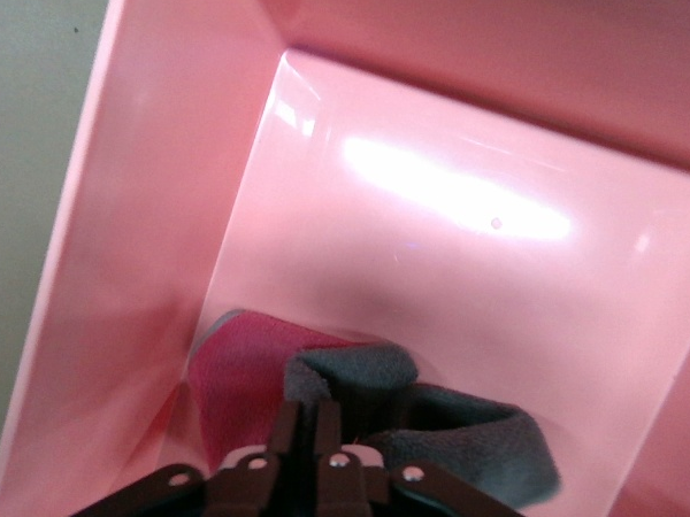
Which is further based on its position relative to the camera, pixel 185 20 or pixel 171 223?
pixel 171 223

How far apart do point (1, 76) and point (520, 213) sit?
29.1 centimetres

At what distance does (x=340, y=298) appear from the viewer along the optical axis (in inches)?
8.77

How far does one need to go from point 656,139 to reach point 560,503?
0.173m

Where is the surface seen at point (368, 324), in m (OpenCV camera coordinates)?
(0.012, 0.033, 0.222)

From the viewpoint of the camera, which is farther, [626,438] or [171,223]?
[626,438]

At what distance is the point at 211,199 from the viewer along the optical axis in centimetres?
20.6

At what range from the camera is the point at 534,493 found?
0.156 m

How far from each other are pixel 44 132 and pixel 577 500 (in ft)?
1.116

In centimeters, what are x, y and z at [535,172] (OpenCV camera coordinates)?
(8.7, -3.9, 20.5)

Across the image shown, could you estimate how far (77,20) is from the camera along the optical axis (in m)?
0.239

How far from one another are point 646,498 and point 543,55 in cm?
20.1

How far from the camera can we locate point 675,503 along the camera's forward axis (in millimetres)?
198

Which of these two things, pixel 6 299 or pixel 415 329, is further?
pixel 6 299

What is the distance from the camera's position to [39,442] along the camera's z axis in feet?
0.518

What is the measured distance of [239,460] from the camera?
119 millimetres

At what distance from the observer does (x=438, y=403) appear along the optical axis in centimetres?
19.7
